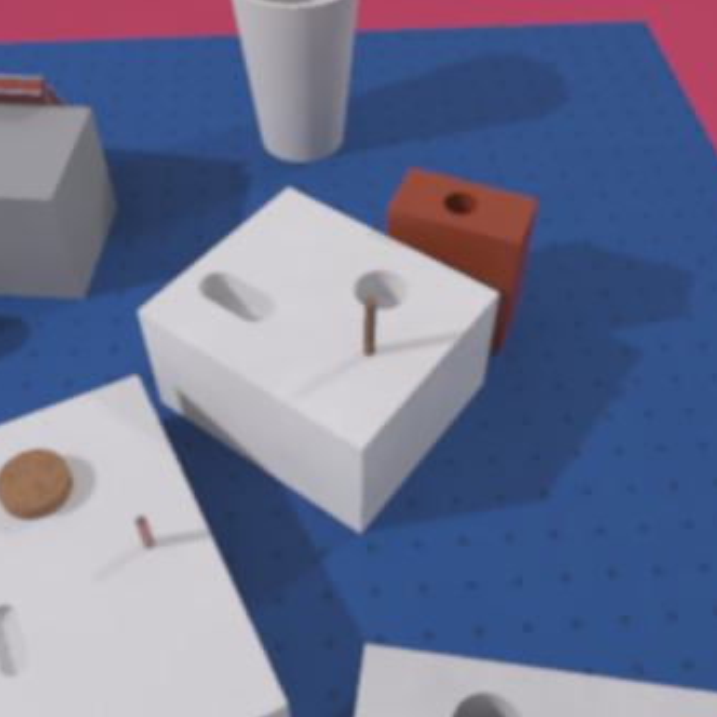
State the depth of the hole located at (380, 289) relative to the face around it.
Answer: 1.7 cm.
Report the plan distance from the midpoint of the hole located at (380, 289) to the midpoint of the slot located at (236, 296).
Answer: 6.3 cm.
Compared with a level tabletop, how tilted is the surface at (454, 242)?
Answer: 90°.
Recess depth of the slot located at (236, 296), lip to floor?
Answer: 1.6 cm.
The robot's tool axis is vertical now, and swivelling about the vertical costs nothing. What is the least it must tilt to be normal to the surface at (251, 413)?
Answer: 90°.
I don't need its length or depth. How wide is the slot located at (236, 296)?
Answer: 1.7 cm.
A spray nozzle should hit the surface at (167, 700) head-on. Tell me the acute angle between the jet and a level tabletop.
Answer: 90°.
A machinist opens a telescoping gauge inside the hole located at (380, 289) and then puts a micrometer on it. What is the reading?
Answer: 2.5 cm.
